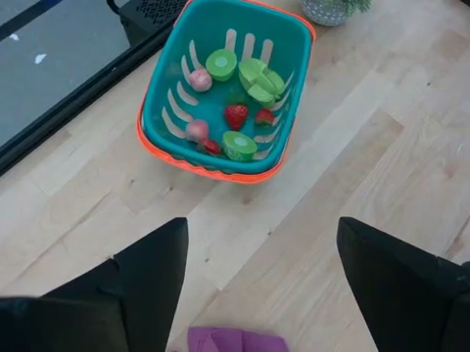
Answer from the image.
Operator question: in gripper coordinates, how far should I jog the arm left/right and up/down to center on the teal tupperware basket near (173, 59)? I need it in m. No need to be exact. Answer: It's 0.09 m left and 0.06 m up in the gripper's frame.
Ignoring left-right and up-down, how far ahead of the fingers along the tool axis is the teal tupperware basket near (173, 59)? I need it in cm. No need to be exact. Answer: Close to 31 cm.
